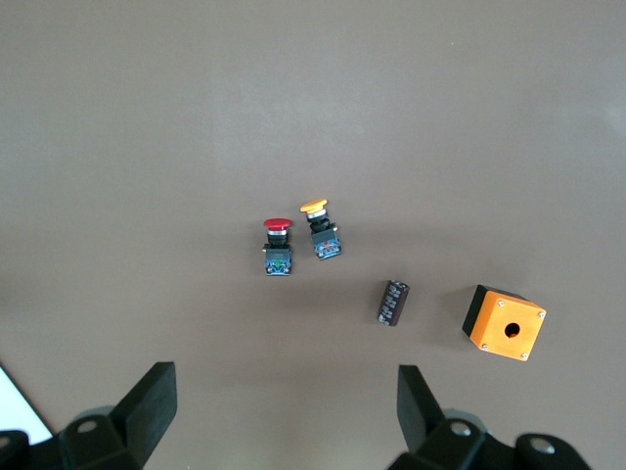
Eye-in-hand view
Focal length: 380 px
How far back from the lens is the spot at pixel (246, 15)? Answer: Depth: 50.0cm.
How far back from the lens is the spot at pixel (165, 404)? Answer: Depth: 14.1cm.
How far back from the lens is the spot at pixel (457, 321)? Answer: Depth: 57.5cm.
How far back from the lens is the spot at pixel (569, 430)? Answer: Depth: 60.7cm.
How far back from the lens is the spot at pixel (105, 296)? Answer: Depth: 57.0cm.
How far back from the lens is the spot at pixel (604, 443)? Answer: Depth: 61.0cm.
